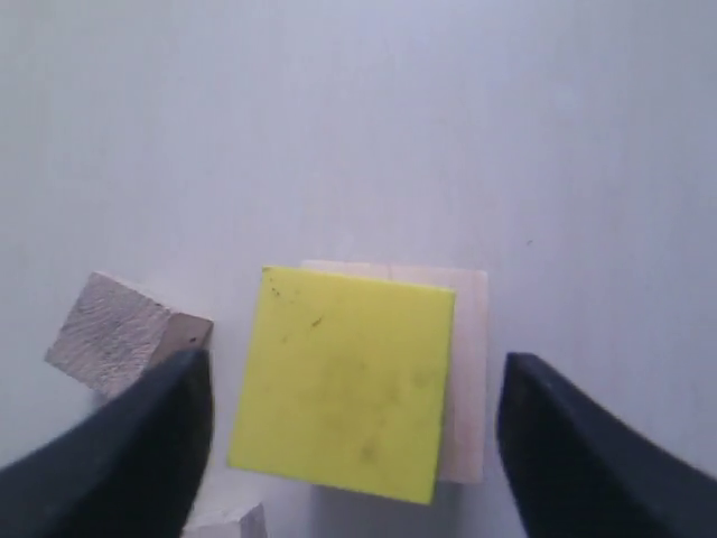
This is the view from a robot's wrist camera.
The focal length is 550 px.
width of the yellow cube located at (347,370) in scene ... 2.3 inches
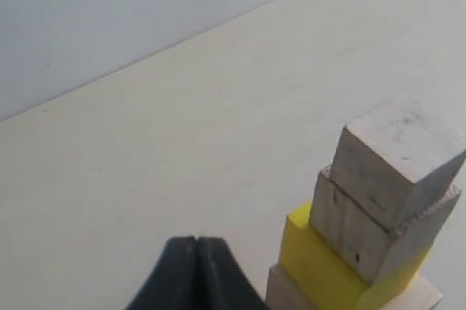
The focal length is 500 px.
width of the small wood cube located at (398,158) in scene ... 2.1 inches
